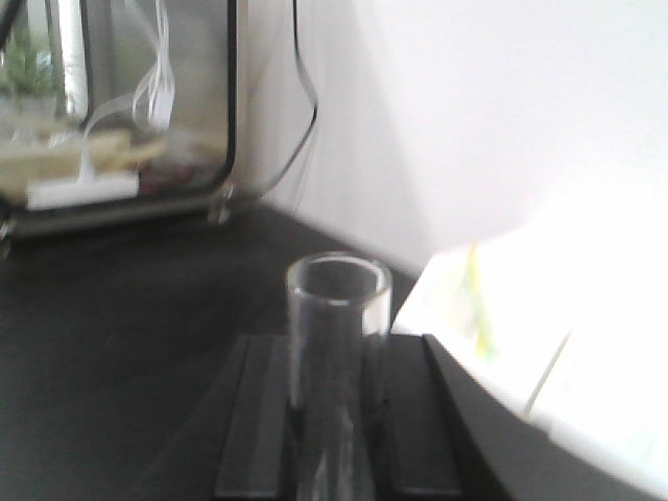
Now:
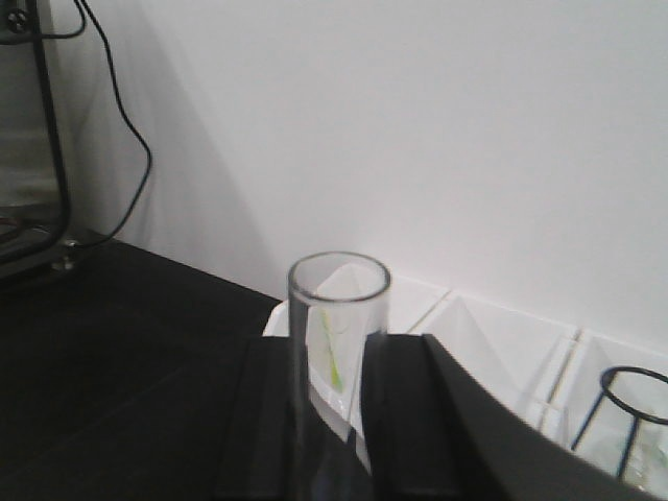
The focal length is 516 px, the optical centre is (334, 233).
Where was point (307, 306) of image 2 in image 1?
moved
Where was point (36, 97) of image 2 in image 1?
[221, 40]
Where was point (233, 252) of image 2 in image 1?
[384, 218]
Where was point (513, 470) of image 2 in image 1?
on the gripper
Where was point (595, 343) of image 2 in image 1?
out of view
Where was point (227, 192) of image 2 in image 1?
[388, 153]
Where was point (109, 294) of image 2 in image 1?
[257, 242]
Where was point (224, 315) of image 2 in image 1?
hidden
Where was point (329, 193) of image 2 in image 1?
[508, 156]
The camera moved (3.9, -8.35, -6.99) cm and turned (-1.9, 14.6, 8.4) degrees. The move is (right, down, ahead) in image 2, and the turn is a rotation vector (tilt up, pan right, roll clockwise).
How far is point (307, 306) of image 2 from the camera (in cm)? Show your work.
Same point in image 1: it moved, so can't triangulate
Estimated depth ≈ 10.8 cm
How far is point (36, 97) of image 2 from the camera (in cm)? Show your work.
Same point in image 1: (221, 40)
Lens distortion: small
With the camera's turn undone = (221, 40) rotated by (1.9, -14.6, -8.4) degrees = (36, 30)
Disparity in y = 30 - 97 = -67 px
Pixels from centre = 30 - 233 = -203 px
Depth = (focal length · move down - pixels from centre · move ahead) / disparity = (516 · (-8.35) - (-203) · (-6.99)) / (-67) = (-4308.6 - 1418.97) / (-67) = -5727.57 / (-67) = 85.5 cm
